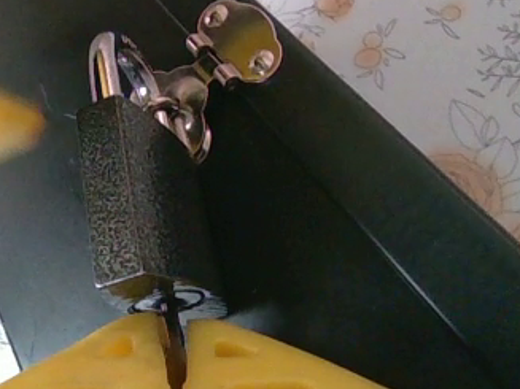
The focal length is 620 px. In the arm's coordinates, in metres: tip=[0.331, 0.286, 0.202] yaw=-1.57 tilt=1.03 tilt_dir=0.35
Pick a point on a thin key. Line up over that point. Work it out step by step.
Thin key: at (166, 315)
Where the gripper would land: (177, 348)
Offset right in the image ≈ 0.001 m
Offset up in the image ≈ 0.004 m
Image right, in the arm's axes = (cos(yaw), sin(yaw)) = (cos(-1.57), sin(-1.57)) = (0.001, -1.000)
Image up, in the arm's axes = (-sin(yaw), cos(yaw)) = (1.000, 0.001)
Move = offset right * image right + offset up * image up = 0.001 * (0.001, -1.000) + 0.004 * (1.000, 0.001) = (0.004, -0.001) m
Goal = tip + move = (0.331, 0.286) + (0.004, -0.001) = (0.335, 0.285) m
Length of the move = sqrt(0.004^2 + (-0.001)^2) = 0.004 m
Lined up to begin with (within 0.02 m)? 0.004 < 0.02, so yes
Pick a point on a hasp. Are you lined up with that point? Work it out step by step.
Hasp: at (205, 72)
Where the gripper would land: (177, 348)
Offset right in the image ≈ 0.006 m
Offset up in the image ≈ 0.049 m
Image right, in the arm's axes = (cos(yaw), sin(yaw)) = (cos(-1.57), sin(-1.57)) = (0.001, -1.000)
Image up, in the arm's axes = (-sin(yaw), cos(yaw)) = (1.000, 0.001)
Move = offset right * image right + offset up * image up = 0.006 * (0.001, -1.000) + 0.049 * (1.000, 0.001) = (0.049, -0.006) m
Goal = tip + move = (0.331, 0.286) + (0.049, -0.006) = (0.380, 0.280) m
Length of the move = sqrt(0.049^2 + (-0.006)^2) = 0.049 m
Lined up (within 0.02 m)? 0.049 >= 0.02, so no
